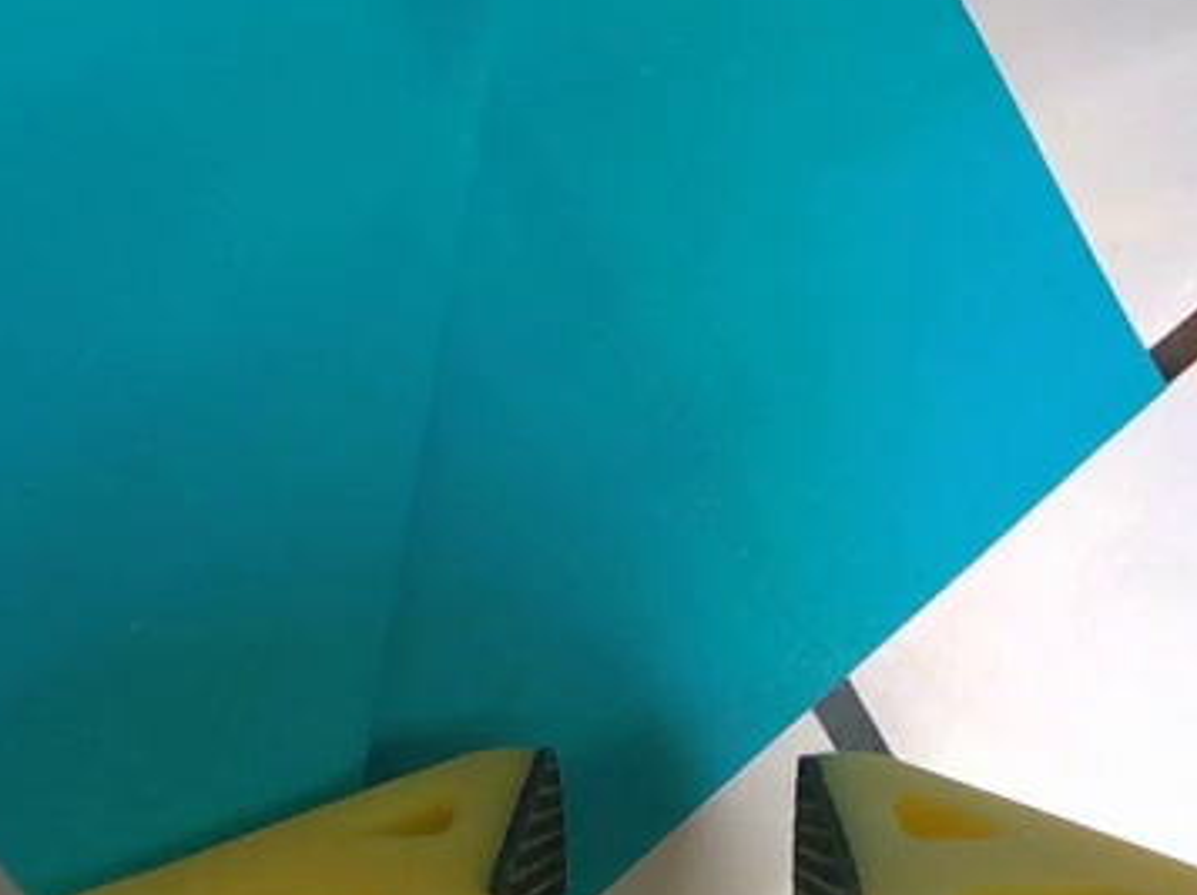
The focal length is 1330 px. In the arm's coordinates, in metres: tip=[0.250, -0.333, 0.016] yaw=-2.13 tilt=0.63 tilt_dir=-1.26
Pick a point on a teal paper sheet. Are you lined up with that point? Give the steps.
Teal paper sheet: at (246, 346)
Where the gripper would land if lowered vertically: (636, 779)
Offset right in the picture ≈ -0.029 m
Offset up in the picture ≈ 0.033 m
Picture right, in the arm's axes = (cos(yaw), sin(yaw)) = (cos(-2.13), sin(-2.13)) = (-0.531, -0.848)
Picture up, in the arm's axes = (-sin(yaw), cos(yaw)) = (0.848, -0.531)
Move = offset right × picture right + offset up × picture up = -0.029 × (-0.531, -0.848) + 0.033 × (0.848, -0.531) = (0.043, 0.007) m
New position = tip + move = (0.250, -0.333) + (0.043, 0.007) = (0.293, -0.326) m
Length of the move = √(0.043² + 0.007²) = 0.044 m
Lined up (within 0.02 m)? 0.044 ≥ 0.02, so no
